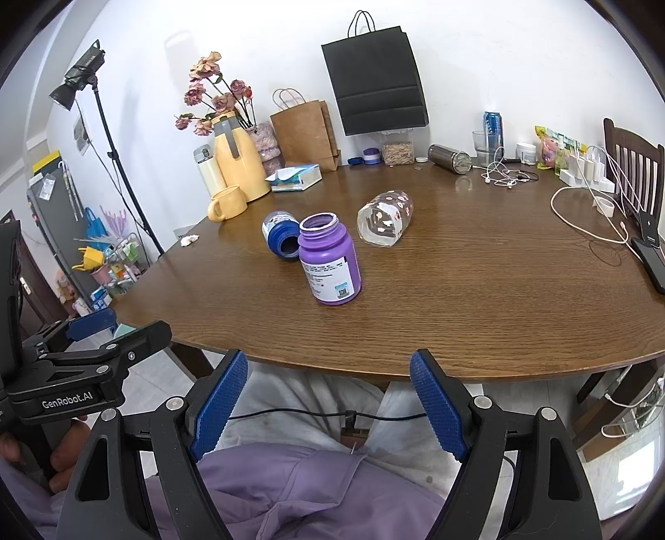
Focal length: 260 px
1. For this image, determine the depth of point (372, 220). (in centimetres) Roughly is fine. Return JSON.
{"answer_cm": 35}
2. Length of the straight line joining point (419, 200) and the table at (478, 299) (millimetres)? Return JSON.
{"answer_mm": 303}
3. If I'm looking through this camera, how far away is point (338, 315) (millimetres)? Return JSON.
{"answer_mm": 292}
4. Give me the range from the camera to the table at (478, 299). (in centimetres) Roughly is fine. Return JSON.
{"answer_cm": 25}
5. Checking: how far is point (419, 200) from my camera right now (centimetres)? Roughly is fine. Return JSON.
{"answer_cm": 49}
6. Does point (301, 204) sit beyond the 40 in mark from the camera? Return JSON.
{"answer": false}
